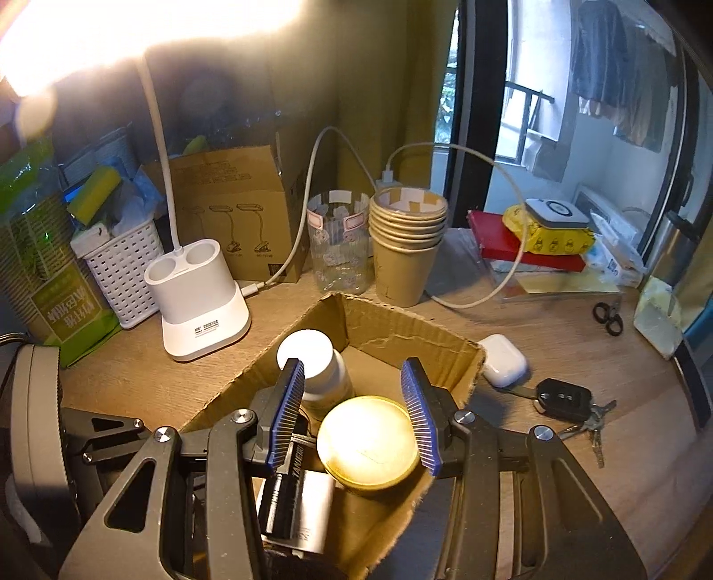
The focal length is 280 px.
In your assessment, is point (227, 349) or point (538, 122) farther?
point (538, 122)

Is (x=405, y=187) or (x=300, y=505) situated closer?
(x=300, y=505)

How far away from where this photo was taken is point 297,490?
127 mm

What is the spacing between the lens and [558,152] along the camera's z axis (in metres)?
1.42

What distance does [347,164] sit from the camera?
35.4cm

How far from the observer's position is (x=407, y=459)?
0.12 meters

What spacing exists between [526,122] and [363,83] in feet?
6.91

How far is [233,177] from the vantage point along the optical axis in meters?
0.23

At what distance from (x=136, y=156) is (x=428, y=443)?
0.51 meters

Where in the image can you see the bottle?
(311, 362)

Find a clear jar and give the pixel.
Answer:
[340,241]

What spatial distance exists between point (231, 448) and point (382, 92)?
0.37 meters

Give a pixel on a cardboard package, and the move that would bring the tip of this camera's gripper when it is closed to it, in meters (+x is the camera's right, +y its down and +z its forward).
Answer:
(235, 205), offset (-0.121, -0.125, 0.128)

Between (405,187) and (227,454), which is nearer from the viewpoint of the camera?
(227,454)

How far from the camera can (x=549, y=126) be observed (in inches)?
54.32

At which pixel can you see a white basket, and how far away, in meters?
[122, 267], 0.222 meters

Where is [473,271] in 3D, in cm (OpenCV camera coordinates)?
(16.0, -2.7, 33.6)

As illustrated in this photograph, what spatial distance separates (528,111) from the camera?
144.5 cm

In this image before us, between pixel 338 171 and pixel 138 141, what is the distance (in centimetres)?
33.1

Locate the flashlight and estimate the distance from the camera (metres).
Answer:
(285,495), 0.119 metres

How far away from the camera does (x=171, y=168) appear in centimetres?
20.9

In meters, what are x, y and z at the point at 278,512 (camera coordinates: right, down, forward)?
(-0.040, 0.119, 0.109)

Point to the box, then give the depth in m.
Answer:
[387, 321], 0.208 m
